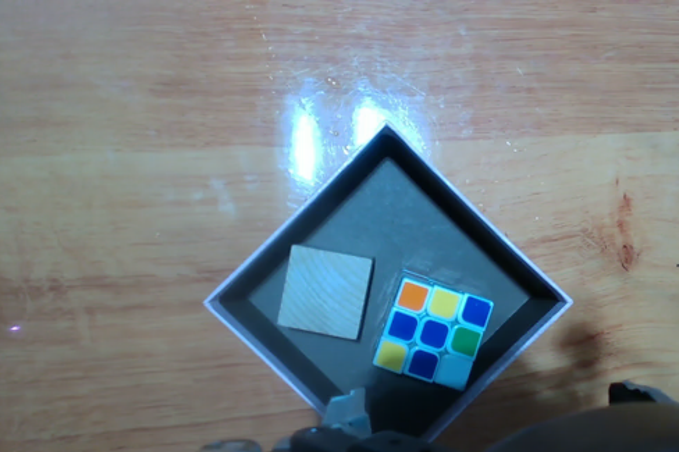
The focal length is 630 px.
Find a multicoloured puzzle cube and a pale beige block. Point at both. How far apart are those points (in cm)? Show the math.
Multicoloured puzzle cube: pixel (438, 317), depth ≈ 36.2 cm
Pale beige block: pixel (327, 276), depth ≈ 37.0 cm
Gap across the image ≈ 6.9 cm
Depth gap = 37.0 - 36.2 = 0.8 cm
Straight-line distance = √(gap across the image² + depth gap²) = √(6.9² + 0.8²) = 6.9 cm
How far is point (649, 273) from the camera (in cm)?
42.8
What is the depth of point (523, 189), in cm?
42.6
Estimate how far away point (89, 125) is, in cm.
42.5
